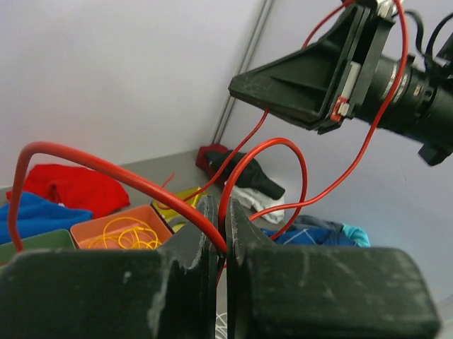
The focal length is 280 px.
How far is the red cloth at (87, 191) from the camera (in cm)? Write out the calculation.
Real size ≈ 22.9 cm
Opposite edges: (31, 170), (125, 206)
Size in the image = √((125 − 31)² + (206 − 170)²) = 101 px
Depth = focal length × real size ÷ size in the image = 280 × 22.9 ÷ 101 = 63.5 cm
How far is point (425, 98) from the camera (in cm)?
22.0
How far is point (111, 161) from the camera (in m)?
0.814
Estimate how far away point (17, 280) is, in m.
0.032
